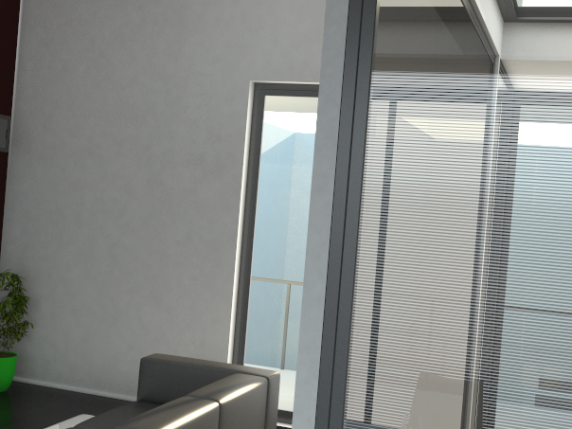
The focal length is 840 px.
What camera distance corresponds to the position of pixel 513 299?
1649 millimetres

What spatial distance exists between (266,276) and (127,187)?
142 centimetres

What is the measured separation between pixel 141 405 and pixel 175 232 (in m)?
1.90

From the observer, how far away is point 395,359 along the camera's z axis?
1723mm

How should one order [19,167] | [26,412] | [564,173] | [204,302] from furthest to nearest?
[19,167], [204,302], [26,412], [564,173]

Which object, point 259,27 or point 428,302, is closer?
point 428,302

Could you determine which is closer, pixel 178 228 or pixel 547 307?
pixel 547 307

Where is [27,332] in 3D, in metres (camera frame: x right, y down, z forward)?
(-2.26, 1.04, 7.37)

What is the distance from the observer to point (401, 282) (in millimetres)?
1721

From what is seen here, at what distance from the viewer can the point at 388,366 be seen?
173cm

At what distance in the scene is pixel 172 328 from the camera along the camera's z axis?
6.91 metres

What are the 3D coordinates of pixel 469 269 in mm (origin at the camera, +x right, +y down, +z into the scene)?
(366, 110, 1678)

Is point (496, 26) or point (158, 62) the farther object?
point (158, 62)

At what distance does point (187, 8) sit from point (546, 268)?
573 centimetres

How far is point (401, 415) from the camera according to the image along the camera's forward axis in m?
1.72

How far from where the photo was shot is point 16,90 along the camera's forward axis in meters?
7.44

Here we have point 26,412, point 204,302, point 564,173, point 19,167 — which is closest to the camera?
point 564,173

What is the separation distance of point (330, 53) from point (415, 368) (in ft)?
2.22

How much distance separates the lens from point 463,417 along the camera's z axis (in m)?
1.68

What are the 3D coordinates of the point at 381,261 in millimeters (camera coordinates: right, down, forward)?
(196, 98, 1735)

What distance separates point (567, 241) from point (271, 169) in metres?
5.20

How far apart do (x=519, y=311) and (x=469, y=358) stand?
14cm

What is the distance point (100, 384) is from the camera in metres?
7.13
